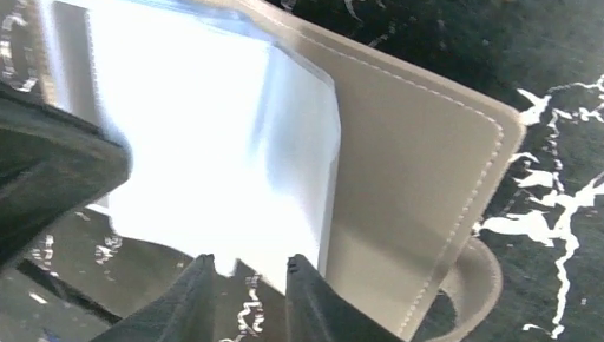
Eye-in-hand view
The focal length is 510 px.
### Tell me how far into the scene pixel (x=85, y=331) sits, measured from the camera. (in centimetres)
32.8

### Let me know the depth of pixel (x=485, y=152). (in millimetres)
133

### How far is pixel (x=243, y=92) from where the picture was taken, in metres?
0.144

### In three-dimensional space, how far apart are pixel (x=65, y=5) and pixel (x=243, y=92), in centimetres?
7.0

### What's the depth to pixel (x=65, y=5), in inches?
6.3

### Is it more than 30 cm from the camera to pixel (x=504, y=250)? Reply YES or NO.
NO

